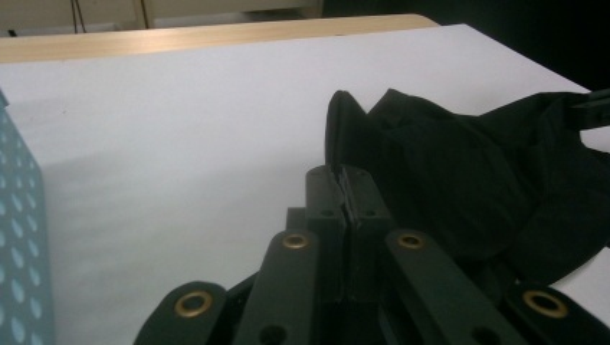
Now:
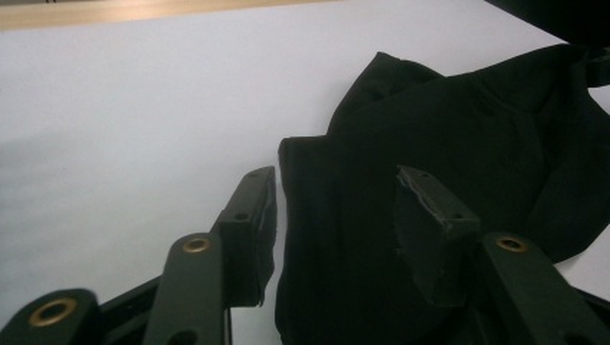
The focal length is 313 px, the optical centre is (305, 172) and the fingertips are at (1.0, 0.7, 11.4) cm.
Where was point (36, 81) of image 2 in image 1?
[93, 105]
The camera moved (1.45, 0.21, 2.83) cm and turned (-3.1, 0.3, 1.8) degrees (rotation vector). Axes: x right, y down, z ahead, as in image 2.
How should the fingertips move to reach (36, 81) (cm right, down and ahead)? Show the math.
Same point in image 1: (93, 105)
Lens distortion: small
Corrected for the turn = (93, 105) rotated by (3.1, -0.3, -1.8) degrees = (86, 94)
Shift in x = 86 - 36 = 50 px
Pixels from centre = 86 - 305 = -219 px
Depth = (focal length × move right - pixels from centre × move ahead) / shift = (313 × 1.45 - (-219) × 2.83) / 50 = (453.85 - (-619.77)) / 50 = 1073.62 / 50 = 21.5 cm
Right of the camera ≈ -18.7 cm
Down from the camera ≈ -6.3 cm
From the fingertips = (right, down, depth) - fingertips = (-18.7, -6.3, 21.5) - (1.0, 0.7, 11.4) = (-19.7, -7.0, 10.1) cm
Is that point where the fingertips would close? no
